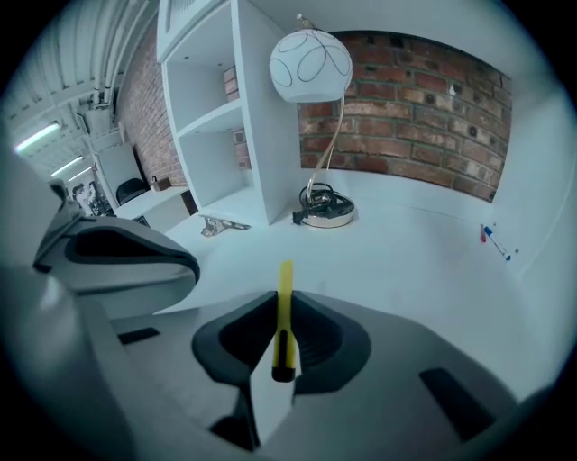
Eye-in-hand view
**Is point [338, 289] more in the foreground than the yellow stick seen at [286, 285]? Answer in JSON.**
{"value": false}

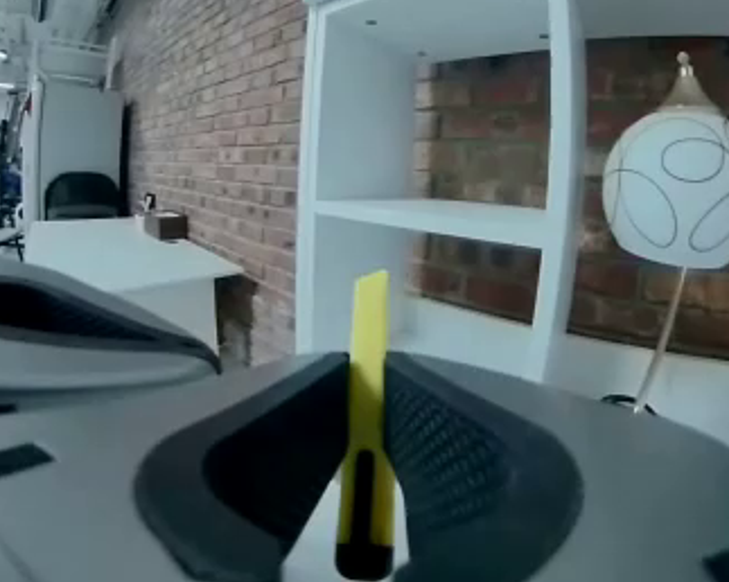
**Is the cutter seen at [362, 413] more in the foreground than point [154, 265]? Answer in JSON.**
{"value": true}

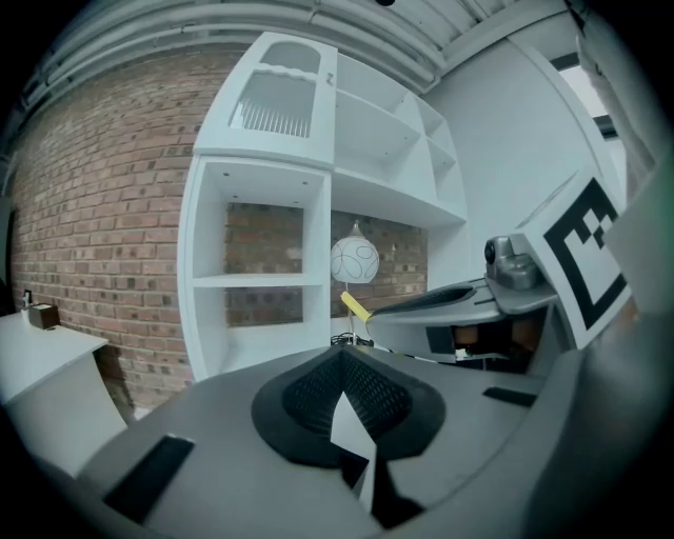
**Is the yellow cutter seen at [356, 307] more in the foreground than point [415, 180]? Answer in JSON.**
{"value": true}

